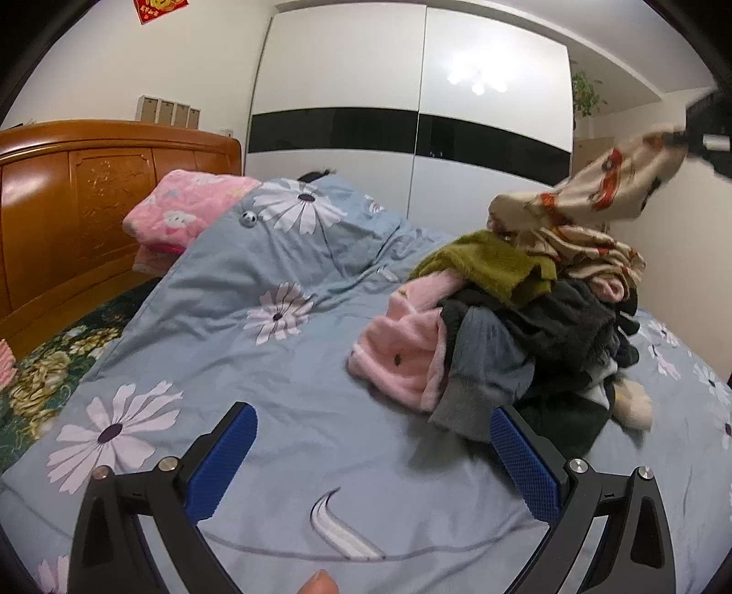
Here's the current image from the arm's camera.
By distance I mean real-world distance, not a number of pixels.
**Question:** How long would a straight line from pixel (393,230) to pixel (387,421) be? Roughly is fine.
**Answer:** 55cm

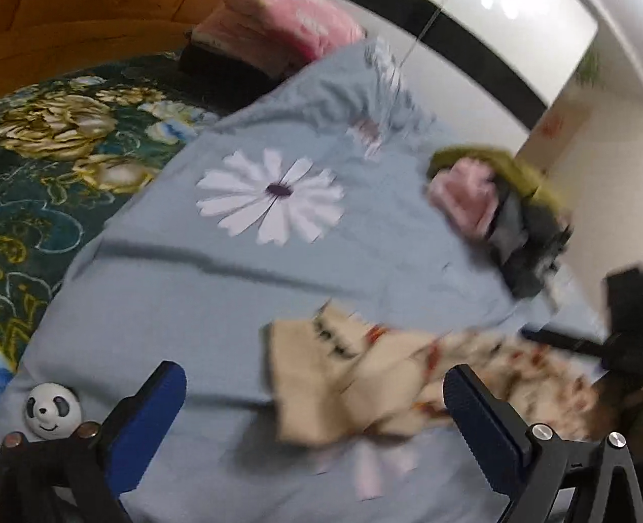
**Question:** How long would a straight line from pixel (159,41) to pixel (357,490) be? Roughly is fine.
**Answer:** 110cm

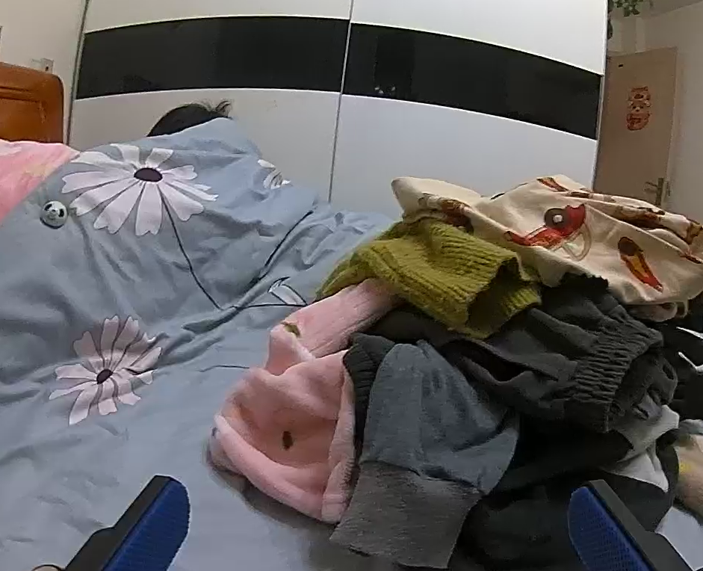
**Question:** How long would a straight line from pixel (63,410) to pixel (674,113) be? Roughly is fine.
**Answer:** 332cm

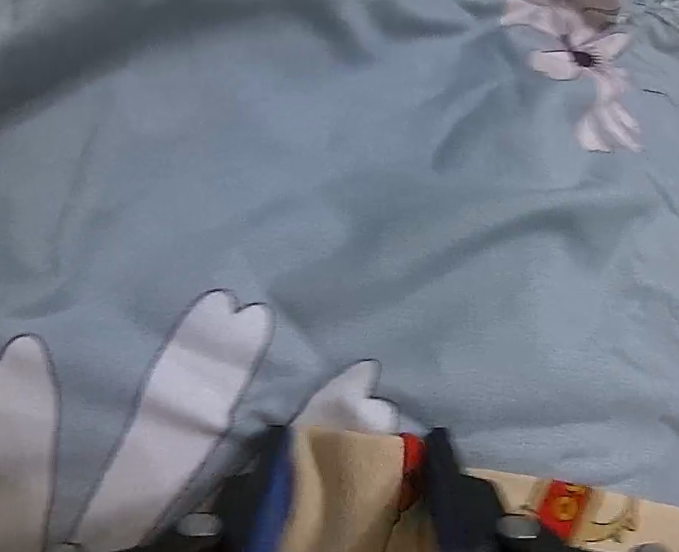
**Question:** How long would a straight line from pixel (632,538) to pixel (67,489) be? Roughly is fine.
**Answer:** 17cm

